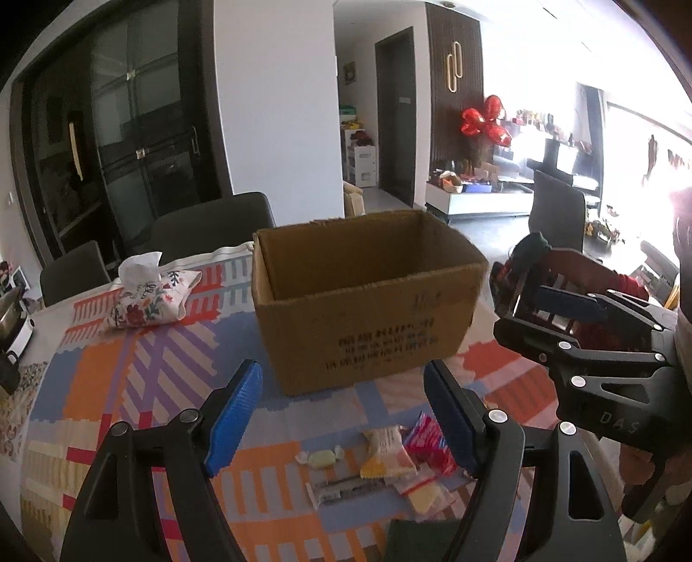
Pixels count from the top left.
Depth-wise, the floral tissue pouch at (149, 294) or the open cardboard box at (367, 303): which comes first?
open cardboard box

is the spot at pixel (500, 202) more distant from the lens than the spot at pixel (307, 209)
Yes.

Depth-wise, which is further back, the spot at pixel (377, 153) or the spot at pixel (437, 158)?
spot at pixel (377, 153)

The spot at pixel (468, 209) or the spot at pixel (390, 121): which one is nearer the camera?
spot at pixel (468, 209)

depth of the spot at pixel (268, 264)
Answer in feet. Leave out the unit.
1.1

